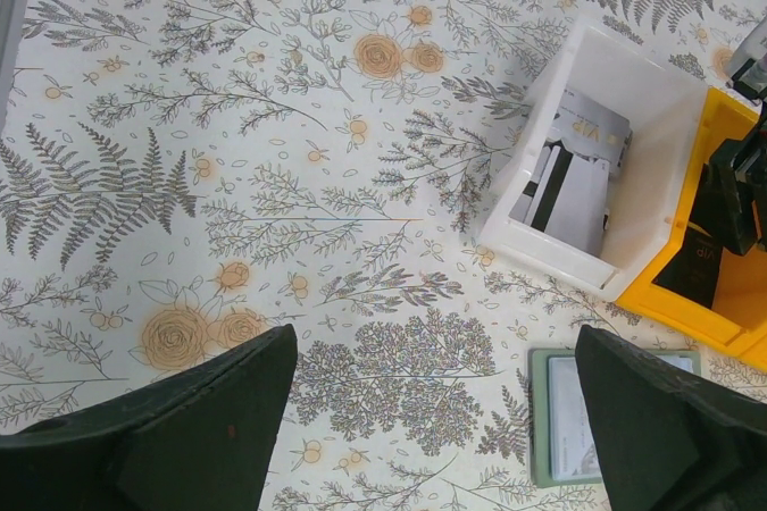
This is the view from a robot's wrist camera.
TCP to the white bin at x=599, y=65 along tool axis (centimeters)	30.0
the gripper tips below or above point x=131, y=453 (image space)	above
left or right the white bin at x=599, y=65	right
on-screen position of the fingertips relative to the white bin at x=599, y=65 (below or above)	below
